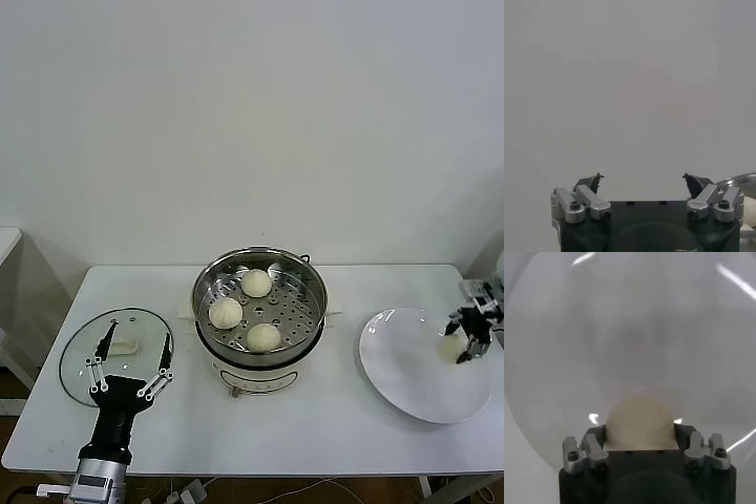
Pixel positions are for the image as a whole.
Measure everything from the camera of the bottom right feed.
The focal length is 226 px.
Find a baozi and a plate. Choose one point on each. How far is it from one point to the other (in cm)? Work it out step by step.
Baozi: pixel (639, 420), depth ≈ 23.0 cm
Plate: pixel (647, 334), depth ≈ 26.6 cm
Difference across the image ≈ 9.5 cm
Depth difference = 26.6 - 23.0 = 3.6 cm
Distance = sqrt(difference across the image^2 + depth difference^2) = sqrt(9.5^2 + 3.6^2) = 10.2 cm
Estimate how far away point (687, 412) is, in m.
0.269
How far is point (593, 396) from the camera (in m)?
0.263
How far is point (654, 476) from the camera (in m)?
0.134
